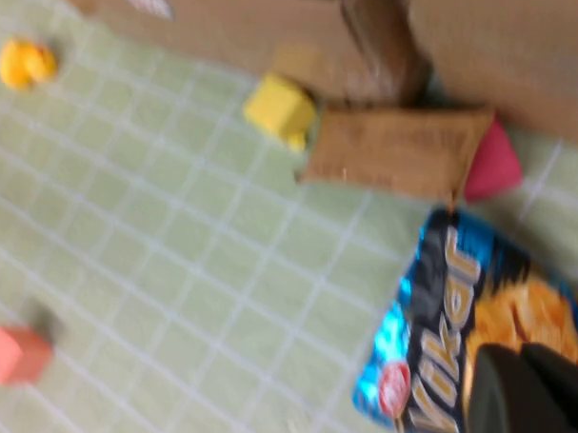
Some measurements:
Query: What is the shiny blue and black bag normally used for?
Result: It is used to hold and keep snack food fresh.
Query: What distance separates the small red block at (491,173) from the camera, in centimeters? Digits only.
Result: 37.2
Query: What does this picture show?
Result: A blurry view of a pale green tiled floor with a blue and black snack bag, some brown cardboard, small red and yellow blocks, a little yellow toy, and part of a dark gripper at the edge.
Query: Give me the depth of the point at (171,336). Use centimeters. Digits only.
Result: 45.3
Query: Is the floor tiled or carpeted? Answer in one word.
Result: Tiled
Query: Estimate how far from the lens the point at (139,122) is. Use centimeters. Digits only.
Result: 52.1
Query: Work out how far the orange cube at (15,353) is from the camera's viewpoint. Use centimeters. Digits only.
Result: 47.3
